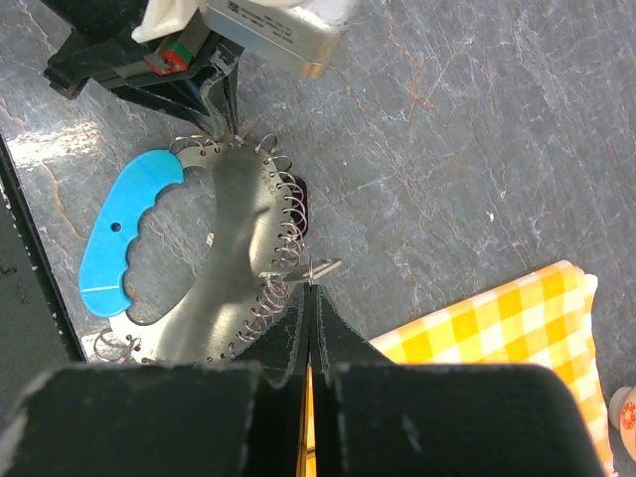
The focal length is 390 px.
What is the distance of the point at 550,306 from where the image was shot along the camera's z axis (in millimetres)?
375

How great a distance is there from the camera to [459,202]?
0.349m

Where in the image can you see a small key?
[320, 268]

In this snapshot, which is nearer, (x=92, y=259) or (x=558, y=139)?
(x=92, y=259)

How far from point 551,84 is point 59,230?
445 millimetres

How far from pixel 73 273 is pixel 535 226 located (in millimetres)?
398

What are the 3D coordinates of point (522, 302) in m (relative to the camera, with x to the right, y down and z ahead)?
(0.193, 0.059, 0.362)

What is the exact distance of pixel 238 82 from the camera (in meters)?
0.281

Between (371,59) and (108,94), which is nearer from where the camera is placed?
(108,94)

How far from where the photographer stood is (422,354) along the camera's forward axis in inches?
12.99

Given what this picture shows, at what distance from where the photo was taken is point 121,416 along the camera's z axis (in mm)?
32

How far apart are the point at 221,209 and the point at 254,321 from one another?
0.086 meters

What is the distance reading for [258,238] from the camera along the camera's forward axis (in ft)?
0.945

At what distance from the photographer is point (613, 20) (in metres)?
0.408

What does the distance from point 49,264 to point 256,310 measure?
0.455ft

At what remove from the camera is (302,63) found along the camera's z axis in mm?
118

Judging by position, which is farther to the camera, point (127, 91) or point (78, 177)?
point (78, 177)

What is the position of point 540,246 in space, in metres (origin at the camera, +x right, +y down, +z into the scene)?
(0.223, 0.008, 0.384)
